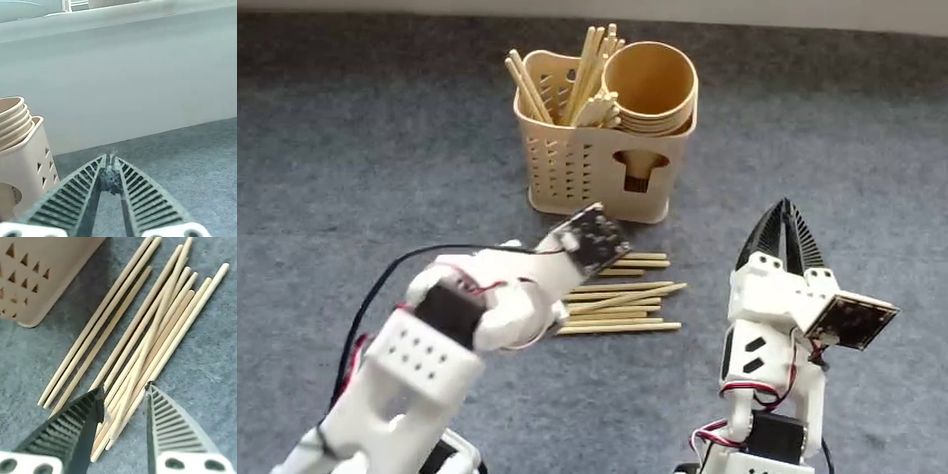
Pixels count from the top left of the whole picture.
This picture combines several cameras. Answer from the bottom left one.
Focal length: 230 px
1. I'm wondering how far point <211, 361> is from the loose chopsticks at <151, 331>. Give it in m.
Approximately 0.056 m.
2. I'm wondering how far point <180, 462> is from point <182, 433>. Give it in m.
Approximately 0.018 m.
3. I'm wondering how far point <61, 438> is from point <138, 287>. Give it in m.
Approximately 0.159 m.
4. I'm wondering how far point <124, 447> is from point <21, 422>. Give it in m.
Approximately 0.112 m.
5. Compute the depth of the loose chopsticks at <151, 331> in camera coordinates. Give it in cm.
It's roughly 20.3 cm from the lens.
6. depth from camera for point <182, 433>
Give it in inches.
I'd say 3.5 in.
